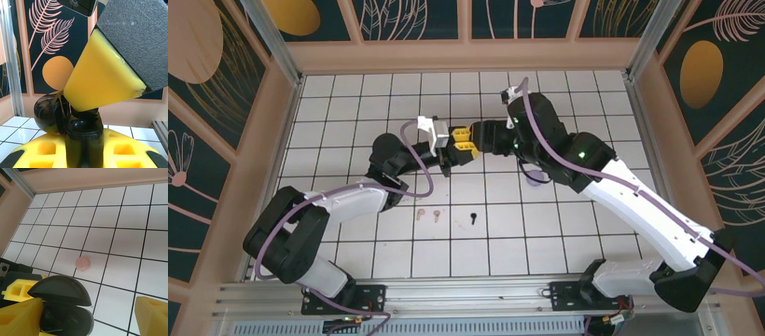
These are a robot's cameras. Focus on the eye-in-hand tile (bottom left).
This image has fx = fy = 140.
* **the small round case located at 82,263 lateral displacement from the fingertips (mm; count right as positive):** -15
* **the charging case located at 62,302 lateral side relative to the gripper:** left
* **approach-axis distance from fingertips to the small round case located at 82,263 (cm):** 32
